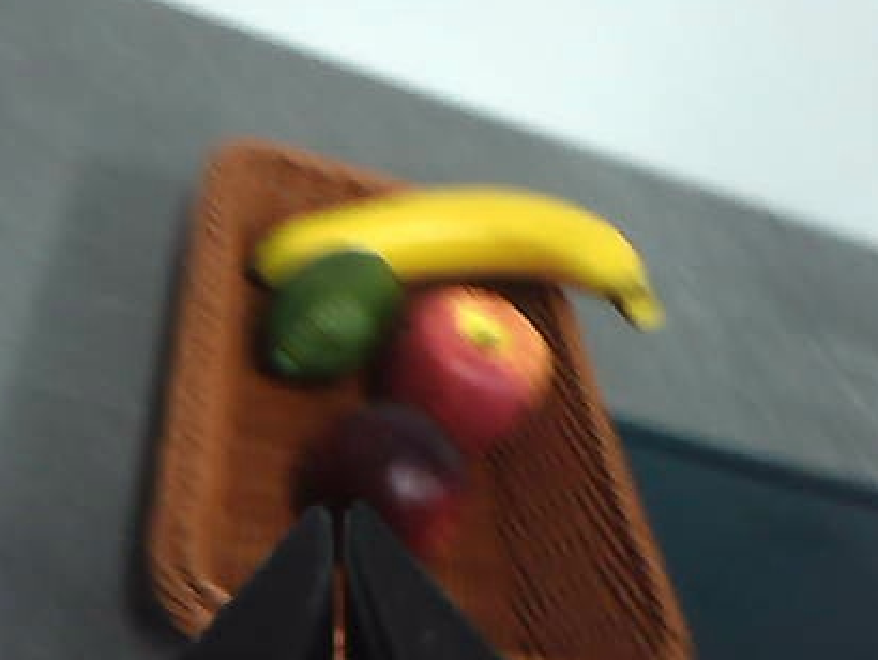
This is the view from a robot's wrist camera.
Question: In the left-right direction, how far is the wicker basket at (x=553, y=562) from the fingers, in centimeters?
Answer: 8.7 cm right

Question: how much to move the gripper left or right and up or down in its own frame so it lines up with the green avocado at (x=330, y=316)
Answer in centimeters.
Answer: 0.5 cm left, then 8.2 cm down

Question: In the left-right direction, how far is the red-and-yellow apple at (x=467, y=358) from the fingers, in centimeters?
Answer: 5.3 cm right

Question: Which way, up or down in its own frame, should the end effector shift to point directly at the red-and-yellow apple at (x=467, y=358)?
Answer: Down

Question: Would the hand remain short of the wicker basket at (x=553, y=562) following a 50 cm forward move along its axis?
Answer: Nope

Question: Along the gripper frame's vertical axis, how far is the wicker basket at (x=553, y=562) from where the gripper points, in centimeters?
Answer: 17.0 cm down

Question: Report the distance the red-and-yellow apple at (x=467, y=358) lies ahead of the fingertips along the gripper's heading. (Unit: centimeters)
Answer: Approx. 26.7 cm

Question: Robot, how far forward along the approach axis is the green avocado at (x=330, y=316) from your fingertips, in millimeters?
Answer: Approx. 287 mm

